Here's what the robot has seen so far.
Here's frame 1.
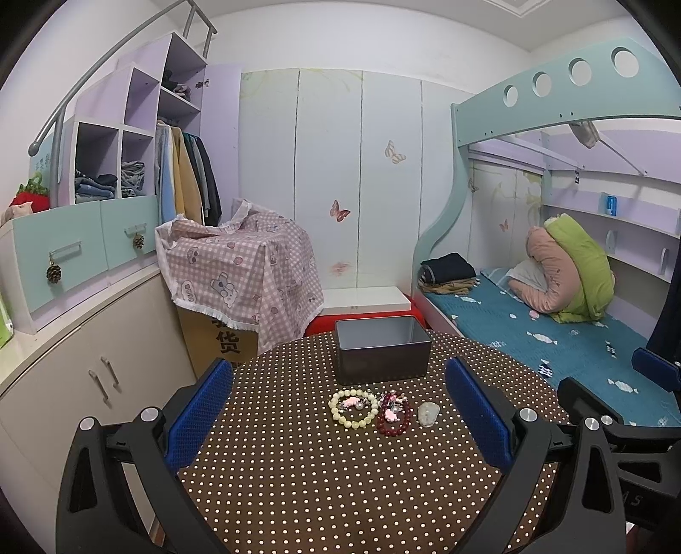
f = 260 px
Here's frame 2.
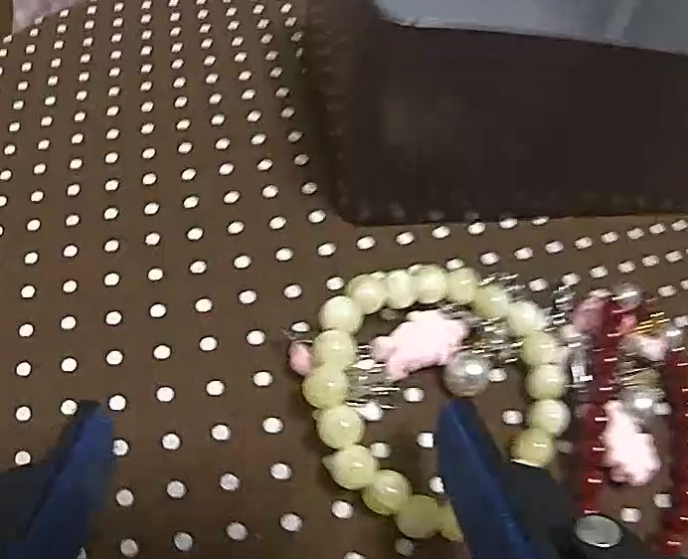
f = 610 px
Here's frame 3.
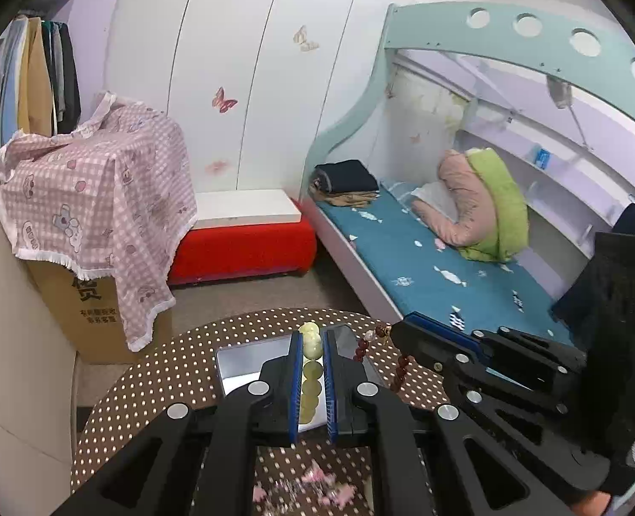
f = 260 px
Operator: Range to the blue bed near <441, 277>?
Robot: 104.3 cm
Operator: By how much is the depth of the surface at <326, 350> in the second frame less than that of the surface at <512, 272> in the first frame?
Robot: 131.4 cm
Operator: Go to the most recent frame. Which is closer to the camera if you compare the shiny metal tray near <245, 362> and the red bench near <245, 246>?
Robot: the shiny metal tray
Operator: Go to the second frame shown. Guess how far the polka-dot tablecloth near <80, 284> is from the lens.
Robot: 15.4 cm
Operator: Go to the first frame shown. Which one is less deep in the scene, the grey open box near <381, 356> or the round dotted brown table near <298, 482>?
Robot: the round dotted brown table
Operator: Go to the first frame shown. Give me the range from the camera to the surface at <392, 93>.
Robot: 135.3 cm
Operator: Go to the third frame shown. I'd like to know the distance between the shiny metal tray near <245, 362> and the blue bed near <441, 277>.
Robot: 102.0 cm
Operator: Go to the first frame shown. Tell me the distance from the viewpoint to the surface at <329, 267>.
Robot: 170.3 cm
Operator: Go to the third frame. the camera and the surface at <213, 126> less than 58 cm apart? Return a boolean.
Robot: false
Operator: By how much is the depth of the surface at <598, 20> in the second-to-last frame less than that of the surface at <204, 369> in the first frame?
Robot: 89.9 cm
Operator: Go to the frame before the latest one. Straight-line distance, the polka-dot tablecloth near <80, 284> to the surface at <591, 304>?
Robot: 14.2 cm
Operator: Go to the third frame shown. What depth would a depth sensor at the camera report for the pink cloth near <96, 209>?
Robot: 44.4 cm
